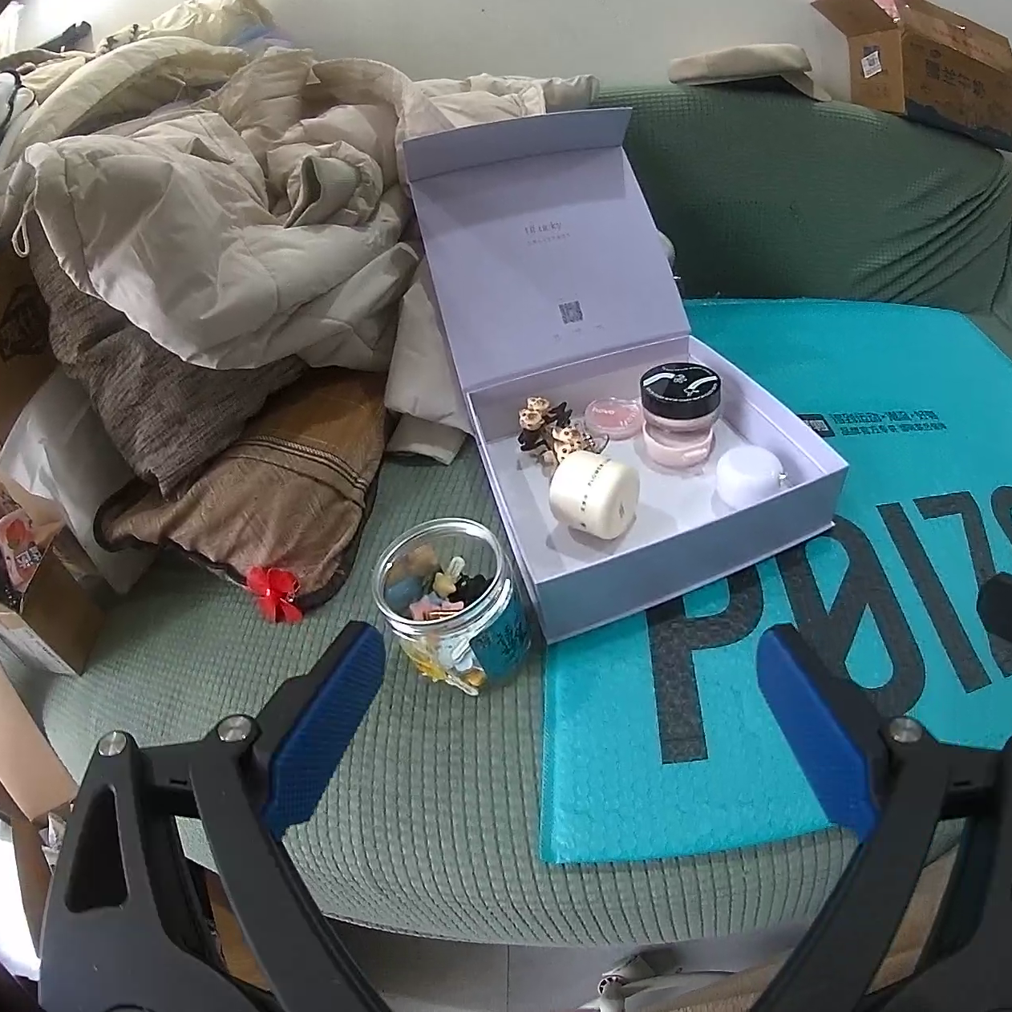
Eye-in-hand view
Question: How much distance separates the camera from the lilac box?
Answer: 17.2 in

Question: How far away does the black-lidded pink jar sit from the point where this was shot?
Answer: 14.9 in

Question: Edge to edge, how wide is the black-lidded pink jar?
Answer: 2.4 in

